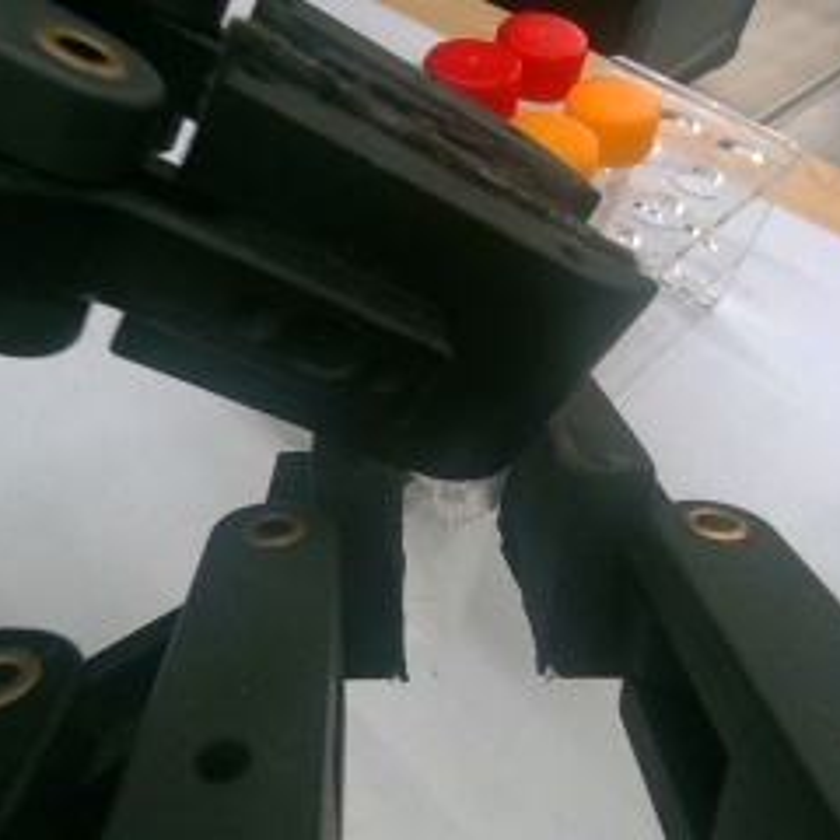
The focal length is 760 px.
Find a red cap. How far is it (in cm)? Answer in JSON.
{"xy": [470, 61], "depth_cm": 15.5}
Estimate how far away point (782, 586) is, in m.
0.06
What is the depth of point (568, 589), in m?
0.08
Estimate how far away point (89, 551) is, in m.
0.22
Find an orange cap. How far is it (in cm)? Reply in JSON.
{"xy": [614, 103], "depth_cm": 16.2}
